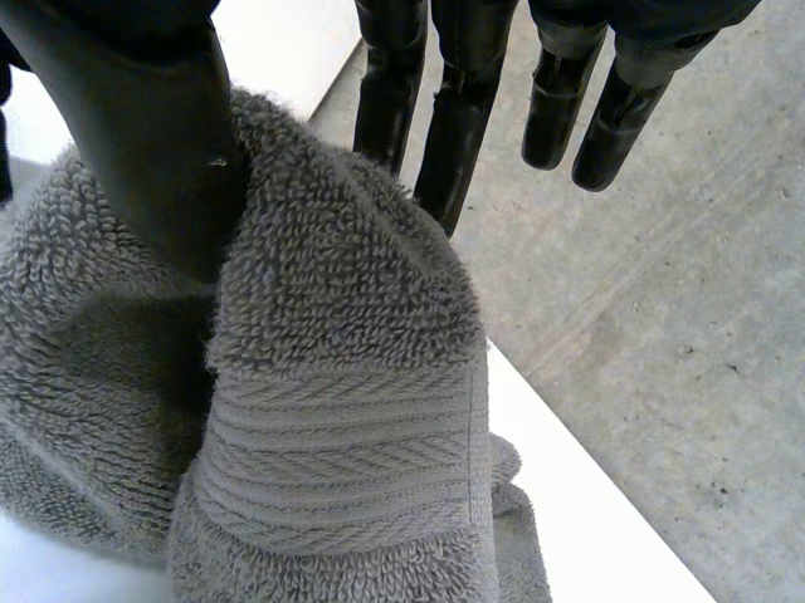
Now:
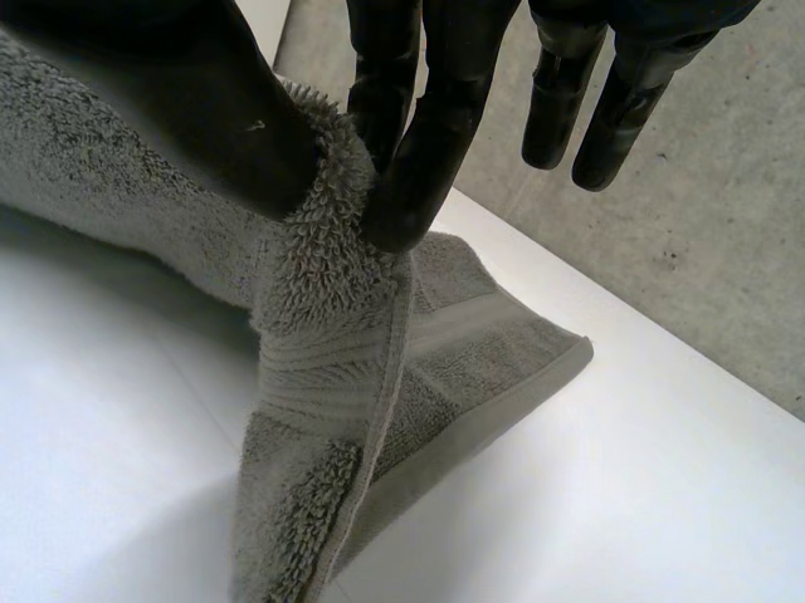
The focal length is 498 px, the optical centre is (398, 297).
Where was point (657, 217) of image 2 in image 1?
[711, 438]
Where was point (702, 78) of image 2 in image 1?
[801, 296]
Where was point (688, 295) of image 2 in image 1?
[733, 546]
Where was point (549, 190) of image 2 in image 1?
[585, 361]
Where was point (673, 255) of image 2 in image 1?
[723, 490]
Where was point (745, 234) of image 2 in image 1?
out of view
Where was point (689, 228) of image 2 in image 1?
[751, 464]
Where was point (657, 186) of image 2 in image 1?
[719, 401]
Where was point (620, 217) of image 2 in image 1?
[666, 422]
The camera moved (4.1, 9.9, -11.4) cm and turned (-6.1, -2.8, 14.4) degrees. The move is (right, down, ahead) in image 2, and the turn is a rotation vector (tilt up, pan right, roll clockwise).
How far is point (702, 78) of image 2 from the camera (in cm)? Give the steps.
Match in image 1: (801, 296)
Lens distortion: small
Without the rotation = (801, 296) rotated by (6.1, 2.8, -14.4) degrees = (830, 132)
Disparity in x = 830 - 702 = 128 px
Pixels from centre = 830 - 398 = 432 px
Depth = (focal length × move right - pixels from centre × move ahead) / disparity = (498 × 4.1 - 432 × (-11.4)) / 128 = (2041.8 - (-4924.8)) / 128 = 6966.6 / 128 = 54.4 cm
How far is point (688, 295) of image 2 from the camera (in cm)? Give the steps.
Match in image 1: (733, 546)
Lens distortion: small
Without the rotation = (733, 546) rotated by (6.1, 2.8, -14.4) degrees = (801, 399)
Disparity in x = 801 - 688 = 113 px
Pixels from centre = 801 - 398 = 403 px
Depth = (focal length × move right - pixels from centre × move ahead) / disparity = (498 × 4.1 - 403 × (-11.4)) / 113 = (2041.8 - (-4594.2)) / 113 = 6636 / 113 = 58.7 cm
